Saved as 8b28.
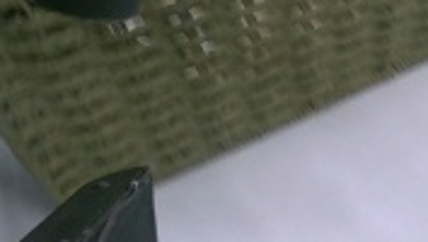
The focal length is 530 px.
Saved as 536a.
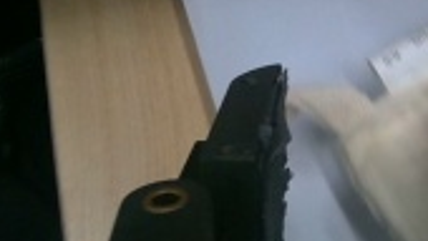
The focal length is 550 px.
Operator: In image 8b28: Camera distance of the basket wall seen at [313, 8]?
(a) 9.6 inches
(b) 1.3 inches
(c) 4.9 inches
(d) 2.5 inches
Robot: a
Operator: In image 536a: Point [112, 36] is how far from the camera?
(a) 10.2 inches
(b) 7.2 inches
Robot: b
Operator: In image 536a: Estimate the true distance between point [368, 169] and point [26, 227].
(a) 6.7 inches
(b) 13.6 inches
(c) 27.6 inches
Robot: a
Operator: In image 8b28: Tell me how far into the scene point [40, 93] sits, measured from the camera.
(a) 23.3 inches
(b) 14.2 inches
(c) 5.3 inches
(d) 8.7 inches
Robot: d
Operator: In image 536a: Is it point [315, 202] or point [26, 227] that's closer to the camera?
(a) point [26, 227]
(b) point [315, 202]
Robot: b
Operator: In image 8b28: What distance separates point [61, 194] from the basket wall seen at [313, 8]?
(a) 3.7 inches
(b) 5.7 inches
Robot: b
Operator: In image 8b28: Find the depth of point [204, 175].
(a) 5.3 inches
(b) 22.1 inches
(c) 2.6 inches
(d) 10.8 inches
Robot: d
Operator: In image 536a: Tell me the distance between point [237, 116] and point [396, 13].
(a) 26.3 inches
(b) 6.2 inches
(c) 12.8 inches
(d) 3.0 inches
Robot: d
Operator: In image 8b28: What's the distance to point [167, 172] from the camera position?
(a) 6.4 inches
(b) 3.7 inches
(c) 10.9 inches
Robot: c
